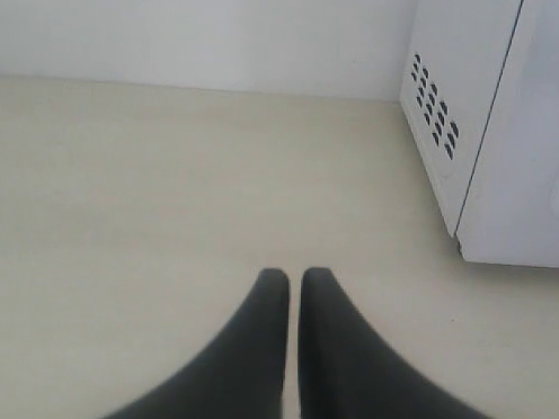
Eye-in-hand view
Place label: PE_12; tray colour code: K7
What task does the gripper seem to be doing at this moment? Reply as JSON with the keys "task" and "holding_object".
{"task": "unclear, the gripper is over a mostly empty surface", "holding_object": false}
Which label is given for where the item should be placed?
PE_12
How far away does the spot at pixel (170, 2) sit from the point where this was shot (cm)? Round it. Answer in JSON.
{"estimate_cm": 59}
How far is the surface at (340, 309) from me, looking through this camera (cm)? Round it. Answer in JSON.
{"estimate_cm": 10}
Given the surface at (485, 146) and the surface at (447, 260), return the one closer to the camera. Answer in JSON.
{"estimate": "surface at (485, 146)"}
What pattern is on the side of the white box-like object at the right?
Rows of dark oval holes
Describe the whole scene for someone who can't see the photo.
A dark two-fingered gripper reaches in from the bottom edge over a plain, pale beige surface that is mostly empty. At the right stands part of a white, box-like object with small dark holes in its side. A pale, whitish background runs along the top.
